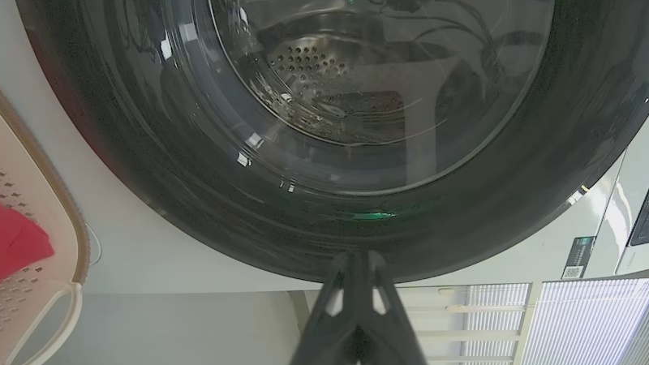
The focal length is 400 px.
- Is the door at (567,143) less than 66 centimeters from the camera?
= yes
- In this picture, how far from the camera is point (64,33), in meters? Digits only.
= 0.32
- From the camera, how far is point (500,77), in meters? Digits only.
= 0.32
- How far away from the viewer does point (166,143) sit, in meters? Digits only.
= 0.37
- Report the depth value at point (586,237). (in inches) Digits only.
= 16
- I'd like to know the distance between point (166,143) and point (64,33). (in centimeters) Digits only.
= 11
